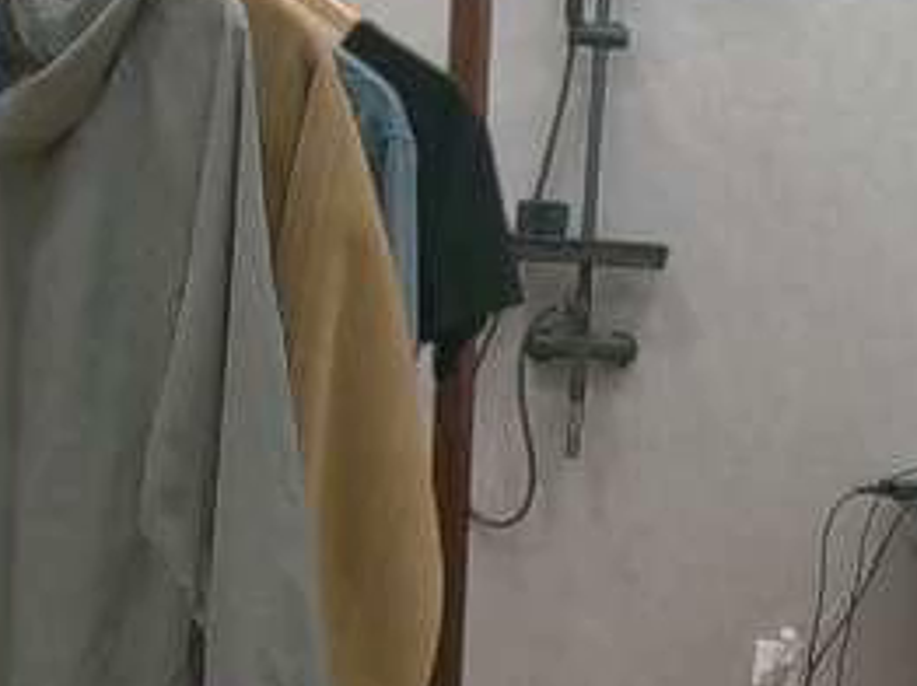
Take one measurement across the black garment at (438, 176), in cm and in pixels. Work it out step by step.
Physical size ≈ 24.0 cm
Edges: (406, 50), (479, 332)
Size in pixels = √((479 - 406)² + (332 - 50)²) = 291 px
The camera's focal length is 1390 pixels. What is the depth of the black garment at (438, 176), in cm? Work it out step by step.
Depth = focal length × physical size / size in pixels = 1390 × 24.0 / 291 = 114.6 cm
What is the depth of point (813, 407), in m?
2.486
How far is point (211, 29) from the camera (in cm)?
87.5
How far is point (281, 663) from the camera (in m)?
0.877
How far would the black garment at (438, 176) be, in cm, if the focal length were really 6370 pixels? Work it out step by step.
Depth = focal length × physical size / size in pixels = 6370 × 24.0 / 291 = 525.4 cm
